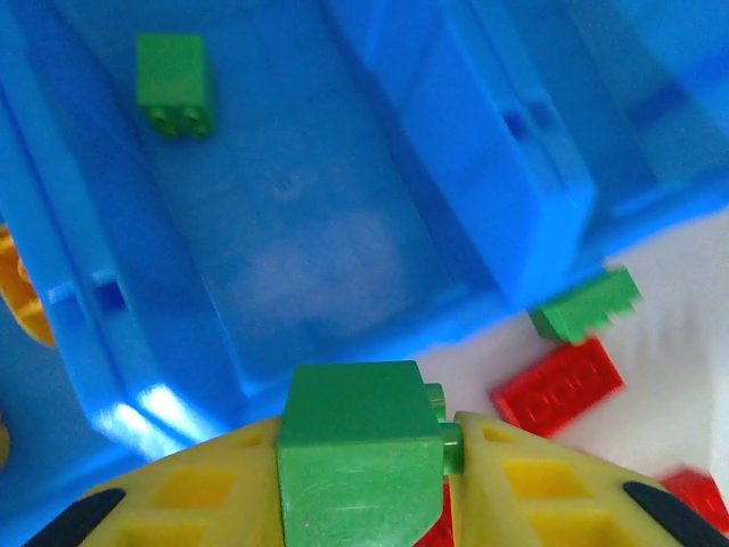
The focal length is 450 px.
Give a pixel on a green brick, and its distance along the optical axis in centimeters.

<358, 440>, 7.5 cm

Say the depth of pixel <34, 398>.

22.0 cm.

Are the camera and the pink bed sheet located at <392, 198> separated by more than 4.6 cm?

I'd need a view that shows the pink bed sheet, and this one doesn't.

